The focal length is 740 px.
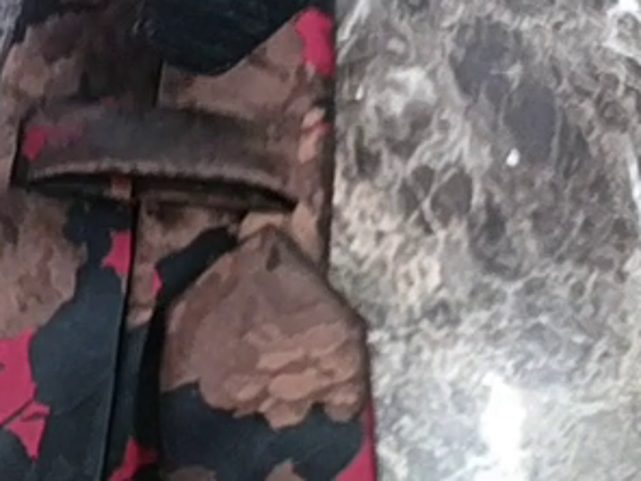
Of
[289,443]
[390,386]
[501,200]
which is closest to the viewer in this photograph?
[289,443]

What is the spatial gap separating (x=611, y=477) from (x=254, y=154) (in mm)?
89

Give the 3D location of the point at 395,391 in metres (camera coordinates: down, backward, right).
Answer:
(0.026, -0.128, 0.013)

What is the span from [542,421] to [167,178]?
80 millimetres

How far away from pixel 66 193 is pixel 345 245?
52mm

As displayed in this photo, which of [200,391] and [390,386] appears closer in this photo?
[200,391]

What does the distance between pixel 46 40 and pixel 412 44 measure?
0.08m

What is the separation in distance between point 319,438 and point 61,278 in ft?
0.16

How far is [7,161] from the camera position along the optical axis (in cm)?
12.5

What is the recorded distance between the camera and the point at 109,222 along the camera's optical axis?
0.407 feet

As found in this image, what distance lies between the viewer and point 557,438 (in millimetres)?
131

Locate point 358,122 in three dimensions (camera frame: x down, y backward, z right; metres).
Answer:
(-0.024, -0.153, 0.008)

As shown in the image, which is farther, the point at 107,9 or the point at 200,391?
the point at 107,9

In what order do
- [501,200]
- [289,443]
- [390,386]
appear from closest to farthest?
[289,443] < [390,386] < [501,200]

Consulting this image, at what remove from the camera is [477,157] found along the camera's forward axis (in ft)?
0.51

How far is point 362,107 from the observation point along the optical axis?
6.10 inches

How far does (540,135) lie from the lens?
0.534 ft

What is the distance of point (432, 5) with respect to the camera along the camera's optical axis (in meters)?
0.17

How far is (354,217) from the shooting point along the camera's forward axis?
142 millimetres

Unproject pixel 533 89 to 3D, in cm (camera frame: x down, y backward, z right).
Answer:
(-3.5, -16.9, 5.1)

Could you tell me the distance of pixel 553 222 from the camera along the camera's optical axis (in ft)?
0.50

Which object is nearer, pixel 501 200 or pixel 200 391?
pixel 200 391

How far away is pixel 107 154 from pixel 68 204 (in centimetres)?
1.2
